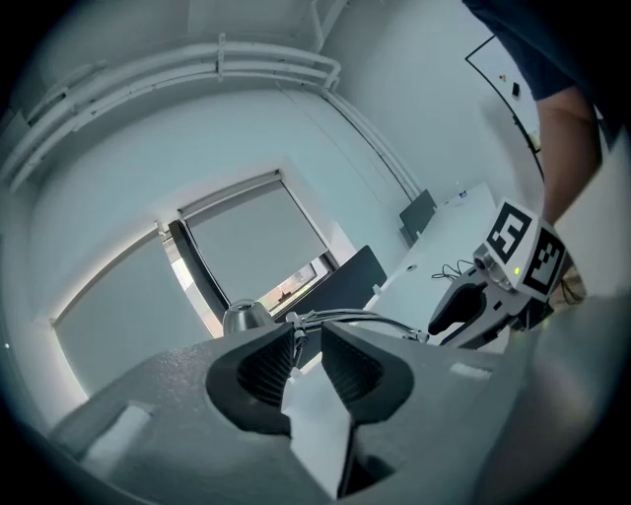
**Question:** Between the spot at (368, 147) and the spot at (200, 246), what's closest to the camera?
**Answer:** spot at (200, 246)

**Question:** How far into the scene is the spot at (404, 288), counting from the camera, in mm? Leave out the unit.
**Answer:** 641

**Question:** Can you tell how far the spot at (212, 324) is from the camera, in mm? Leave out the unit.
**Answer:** 657

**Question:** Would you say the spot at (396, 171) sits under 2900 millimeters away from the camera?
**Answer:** Yes.

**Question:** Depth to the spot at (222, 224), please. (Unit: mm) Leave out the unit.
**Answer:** 800

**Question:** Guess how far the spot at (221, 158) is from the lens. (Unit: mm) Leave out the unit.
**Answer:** 711

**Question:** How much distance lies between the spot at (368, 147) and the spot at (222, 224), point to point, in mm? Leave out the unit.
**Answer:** 1558

